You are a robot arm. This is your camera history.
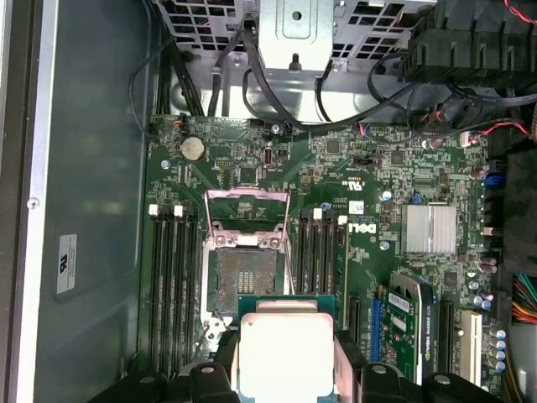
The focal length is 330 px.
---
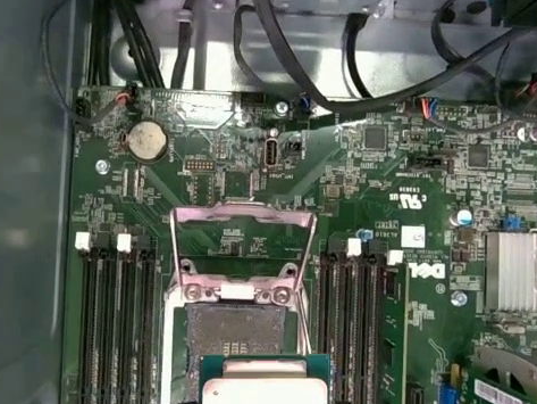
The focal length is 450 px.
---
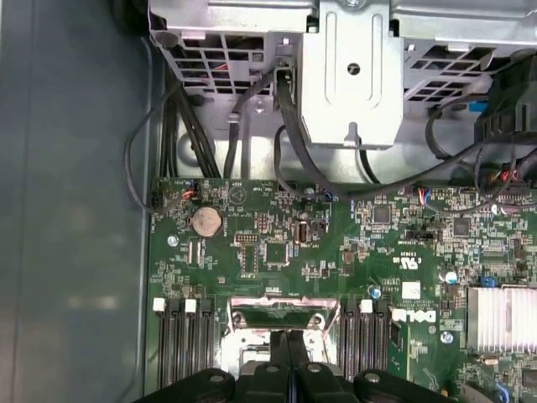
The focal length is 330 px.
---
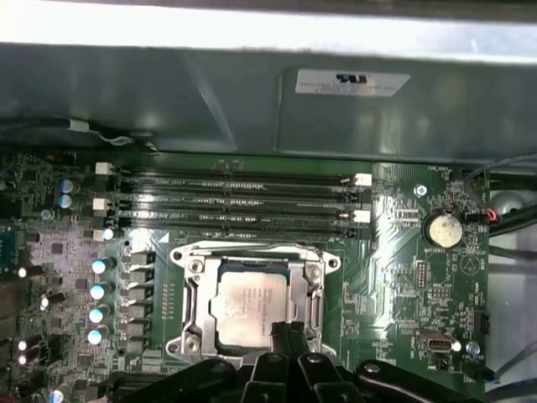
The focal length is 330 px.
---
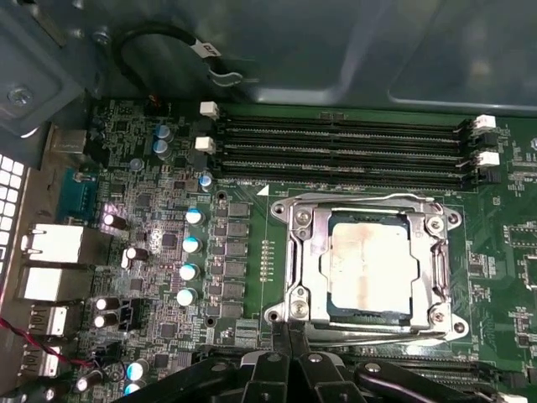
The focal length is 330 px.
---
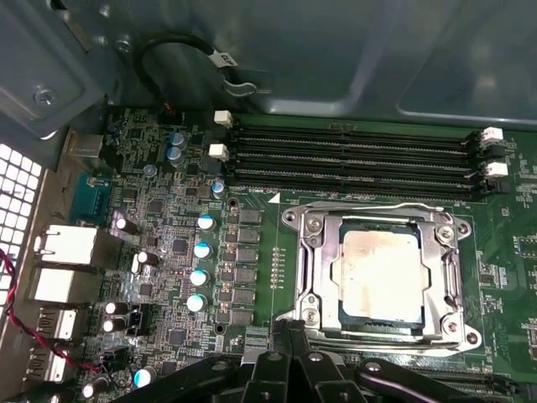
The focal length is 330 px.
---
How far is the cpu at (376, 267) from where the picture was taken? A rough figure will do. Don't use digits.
One hundred sixty-eight millimetres.
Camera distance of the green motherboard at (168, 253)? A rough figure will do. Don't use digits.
One hundred seventy-nine millimetres.
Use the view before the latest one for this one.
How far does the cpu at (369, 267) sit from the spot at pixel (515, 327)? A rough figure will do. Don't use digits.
Eighty-two millimetres.
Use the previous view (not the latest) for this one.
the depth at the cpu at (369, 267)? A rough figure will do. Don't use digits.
One hundred sixty-seven millimetres.
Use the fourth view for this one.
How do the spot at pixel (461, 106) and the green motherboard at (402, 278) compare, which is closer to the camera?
The spot at pixel (461, 106).
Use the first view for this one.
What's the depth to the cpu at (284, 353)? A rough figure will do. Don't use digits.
One hundred forty-nine millimetres.
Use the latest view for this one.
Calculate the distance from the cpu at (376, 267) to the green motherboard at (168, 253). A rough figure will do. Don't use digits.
One hundred nine millimetres.
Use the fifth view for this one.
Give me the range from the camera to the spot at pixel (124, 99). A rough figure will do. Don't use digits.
One hundred ninety-eight millimetres.
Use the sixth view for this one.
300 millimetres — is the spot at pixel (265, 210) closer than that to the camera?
Yes.
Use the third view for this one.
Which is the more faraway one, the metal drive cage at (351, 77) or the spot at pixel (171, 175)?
The spot at pixel (171, 175).
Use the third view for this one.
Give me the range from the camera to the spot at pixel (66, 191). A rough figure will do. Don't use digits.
One hundred thirty-three millimetres.
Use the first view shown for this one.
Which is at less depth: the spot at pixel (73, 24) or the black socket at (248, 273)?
The spot at pixel (73, 24).
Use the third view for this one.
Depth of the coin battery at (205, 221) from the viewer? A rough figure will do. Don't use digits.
Two hundred twenty-eight millimetres.
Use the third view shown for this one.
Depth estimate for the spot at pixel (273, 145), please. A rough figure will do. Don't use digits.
Two hundred fifty millimetres.
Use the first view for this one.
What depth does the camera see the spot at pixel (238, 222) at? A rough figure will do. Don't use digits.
Two hundred ninety-two millimetres.
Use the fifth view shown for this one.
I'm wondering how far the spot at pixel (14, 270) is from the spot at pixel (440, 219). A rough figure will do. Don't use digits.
Two hundred seven millimetres.
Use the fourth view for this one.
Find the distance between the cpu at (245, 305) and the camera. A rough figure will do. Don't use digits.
One hundred ninety-five millimetres.
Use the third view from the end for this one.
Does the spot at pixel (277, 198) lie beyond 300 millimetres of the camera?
No.
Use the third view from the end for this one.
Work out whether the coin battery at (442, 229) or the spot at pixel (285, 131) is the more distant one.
The coin battery at (442, 229).
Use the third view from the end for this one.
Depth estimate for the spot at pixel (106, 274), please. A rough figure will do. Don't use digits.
Two hundred three millimetres.
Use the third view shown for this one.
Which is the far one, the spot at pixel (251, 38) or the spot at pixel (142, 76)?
The spot at pixel (142, 76).
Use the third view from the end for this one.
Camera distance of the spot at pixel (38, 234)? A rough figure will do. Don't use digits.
Two hundred four millimetres.
